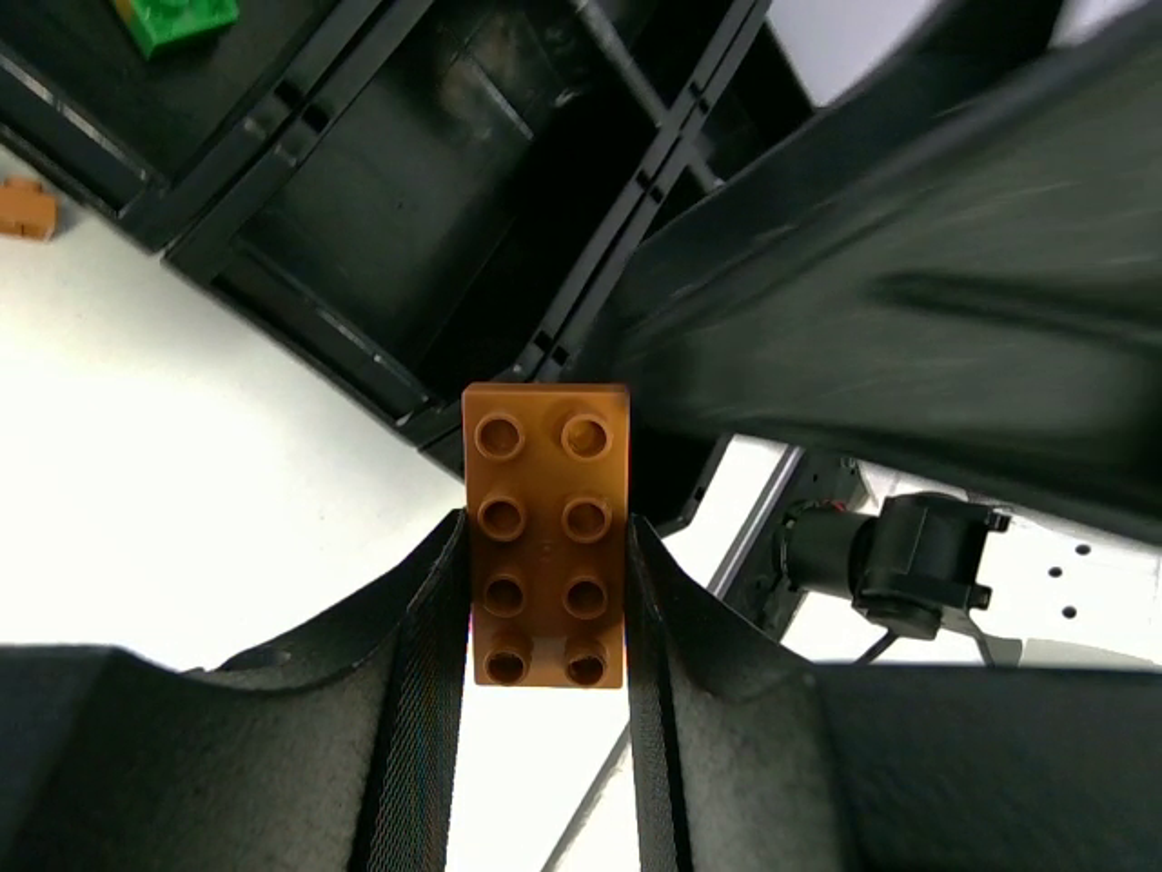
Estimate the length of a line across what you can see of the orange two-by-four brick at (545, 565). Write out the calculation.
Real span ≈ 6.0 cm
Endpoints: (545, 386), (545, 685)
Apparent span = 685 - 386 = 299 px
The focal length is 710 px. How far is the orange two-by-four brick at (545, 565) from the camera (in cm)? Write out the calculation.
Distance from the camera = focal length · real span / apparent span = 710 · 6.0 / 299 = 14.2 cm
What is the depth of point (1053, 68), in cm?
7.6
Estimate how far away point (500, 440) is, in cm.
13.3
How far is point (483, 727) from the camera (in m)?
0.373
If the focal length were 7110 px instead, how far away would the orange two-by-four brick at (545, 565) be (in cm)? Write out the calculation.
Distance from the camera = focal length · real span / apparent span = 7110 · 6.0 / 299 = 142.7 cm
